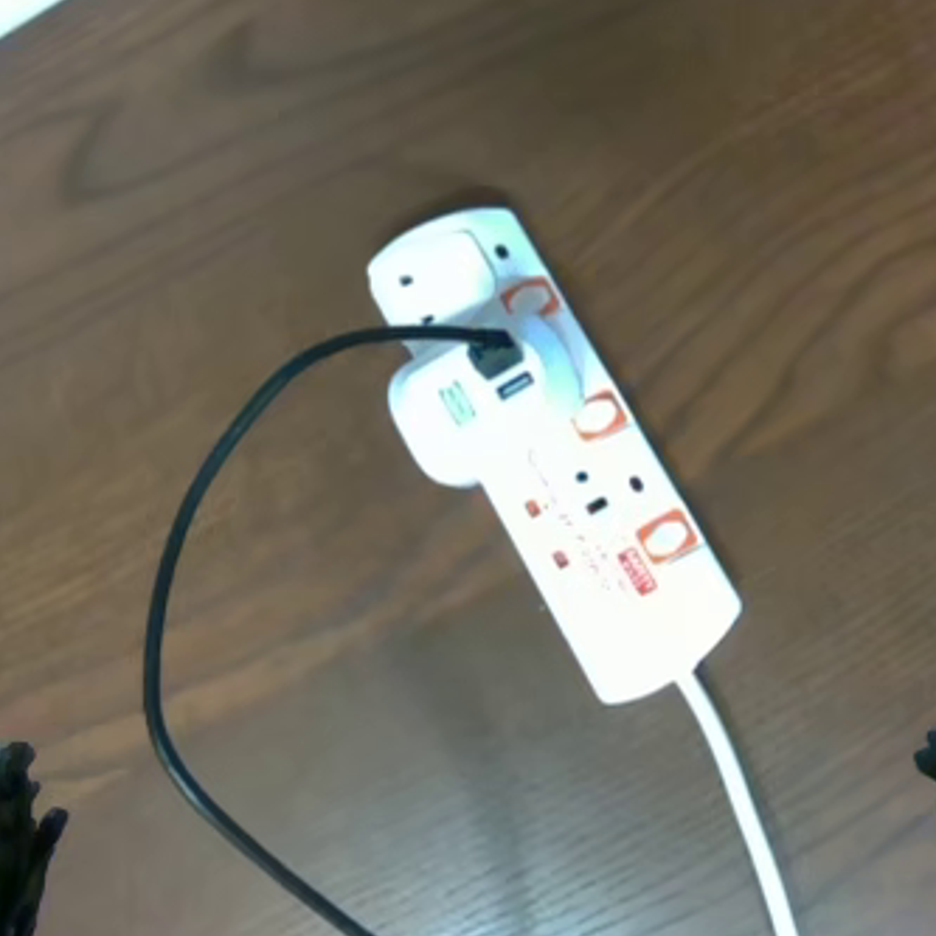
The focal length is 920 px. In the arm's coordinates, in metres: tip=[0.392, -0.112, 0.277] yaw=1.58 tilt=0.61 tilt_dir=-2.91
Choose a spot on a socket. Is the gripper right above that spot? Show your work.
Socket: at (563, 468)
Where the gripper would land: (564, 660)
Gap right in the picture ≈ 0.002 m
Gap up in the picture ≈ 0.075 m
Picture right, in the arm's axes = (cos(yaw), sin(yaw)) = (cos(1.58), sin(1.58)) = (-0.009, 1.000)
Picture up, in the arm's axes = (-sin(yaw), cos(yaw)) = (-1.000, -0.009)
Move = gap right × picture right + gap up × picture up = 0.002 × (-0.009, 1.000) + 0.075 × (-1.000, -0.009) = (-0.075, 0.001) m
Goal = tip + move = (0.392, -0.112) + (-0.075, 0.001) = (0.317, -0.111) m
Distance to move = √((-0.075)² + 0.001²) = 0.075 m
Lined up (within 0.02 m)? 0.075 ≥ 0.02, so no
